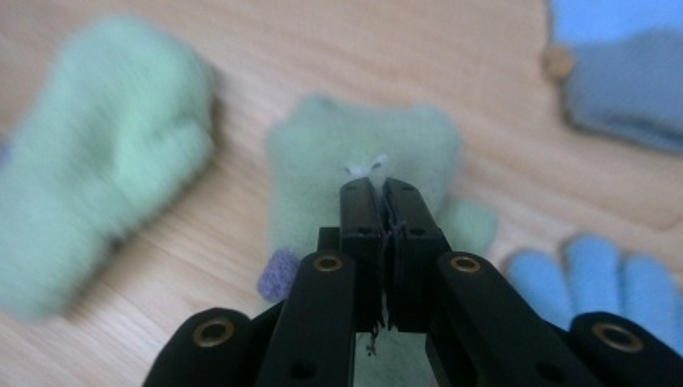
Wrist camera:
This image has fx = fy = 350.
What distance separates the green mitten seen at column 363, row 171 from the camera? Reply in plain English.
The green mitten seen at column 363, row 171 sits 9.4 centimetres from the camera.
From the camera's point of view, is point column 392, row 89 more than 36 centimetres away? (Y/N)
N
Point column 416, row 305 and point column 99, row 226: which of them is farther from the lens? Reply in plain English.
Of point column 416, row 305 and point column 99, row 226, the more distant from the viewpoint is point column 99, row 226.
